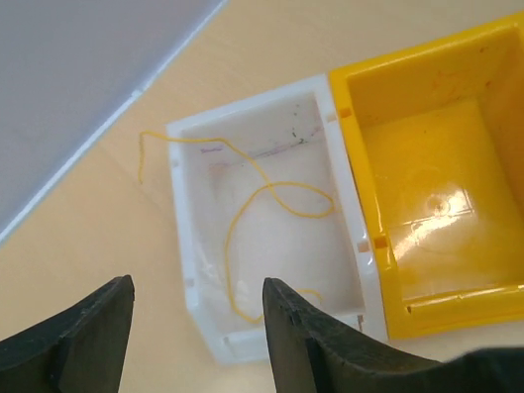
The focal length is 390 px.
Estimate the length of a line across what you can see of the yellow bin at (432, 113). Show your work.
Real span ≈ 17.8 cm
Opposite edges: (427, 45), (491, 321)
Span in pixels = sqrt((491 - 427)^2 + (321 - 45)^2) = 283 px
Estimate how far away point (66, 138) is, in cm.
39.9
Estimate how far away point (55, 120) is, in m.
0.377
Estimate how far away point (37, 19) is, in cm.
30.2
